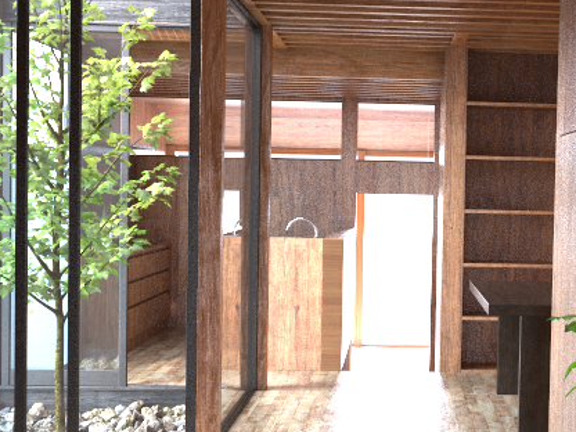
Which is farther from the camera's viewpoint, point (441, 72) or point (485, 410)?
point (441, 72)

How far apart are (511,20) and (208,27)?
7.41 feet

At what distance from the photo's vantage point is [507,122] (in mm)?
8909

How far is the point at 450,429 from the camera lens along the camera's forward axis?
655 cm

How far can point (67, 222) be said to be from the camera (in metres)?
5.91

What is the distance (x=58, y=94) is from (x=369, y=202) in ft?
25.2

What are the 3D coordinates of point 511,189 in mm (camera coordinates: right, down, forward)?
(1636, -201, 8911)

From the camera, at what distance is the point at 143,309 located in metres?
10.1

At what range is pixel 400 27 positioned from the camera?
7.59 m

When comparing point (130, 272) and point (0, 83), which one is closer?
point (0, 83)

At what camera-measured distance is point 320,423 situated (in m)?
6.77

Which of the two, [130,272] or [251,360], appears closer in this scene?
[251,360]

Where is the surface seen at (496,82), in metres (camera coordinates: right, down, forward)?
(1.52, -0.98, 8.90)

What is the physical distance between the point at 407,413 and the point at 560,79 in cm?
233

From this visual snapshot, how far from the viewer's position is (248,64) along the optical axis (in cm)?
740

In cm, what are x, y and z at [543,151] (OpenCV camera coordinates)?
(187, -48, 889)

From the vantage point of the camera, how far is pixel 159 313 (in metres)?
10.8

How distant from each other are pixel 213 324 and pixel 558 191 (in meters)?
1.72

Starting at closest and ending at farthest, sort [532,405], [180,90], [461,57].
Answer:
1. [532,405]
2. [461,57]
3. [180,90]

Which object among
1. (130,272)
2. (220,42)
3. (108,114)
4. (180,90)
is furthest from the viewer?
(180,90)

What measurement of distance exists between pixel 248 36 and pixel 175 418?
7.66 ft

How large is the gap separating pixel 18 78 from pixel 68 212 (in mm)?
647

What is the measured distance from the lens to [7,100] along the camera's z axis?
5.88m
